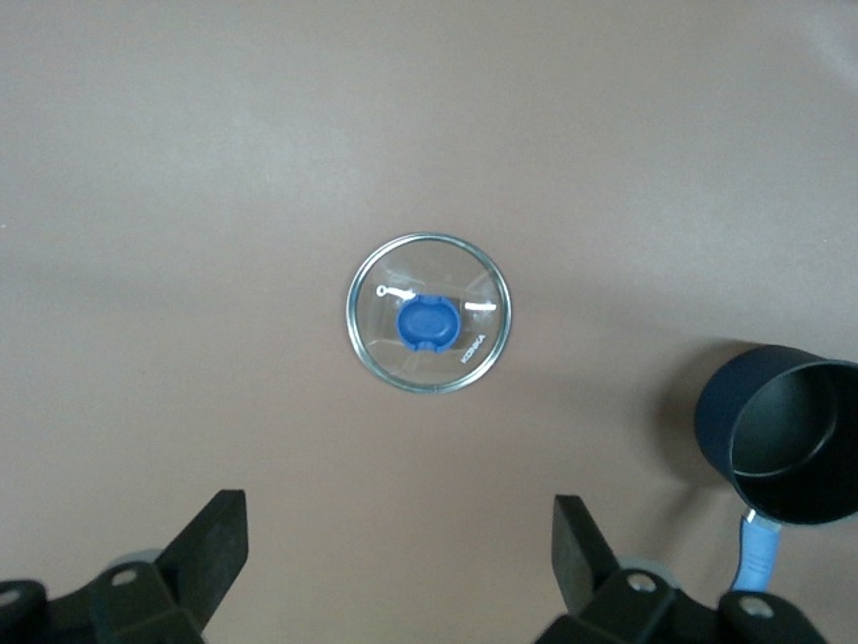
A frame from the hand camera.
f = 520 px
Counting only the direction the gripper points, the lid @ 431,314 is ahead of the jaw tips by 0.34m.
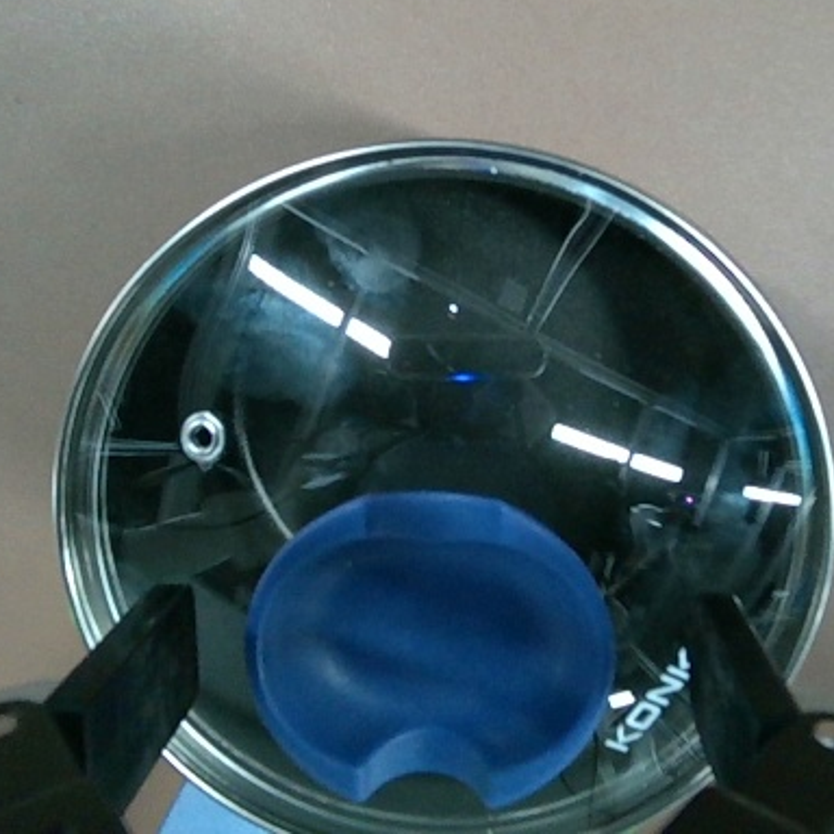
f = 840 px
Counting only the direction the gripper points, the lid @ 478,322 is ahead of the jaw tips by 0.08m.
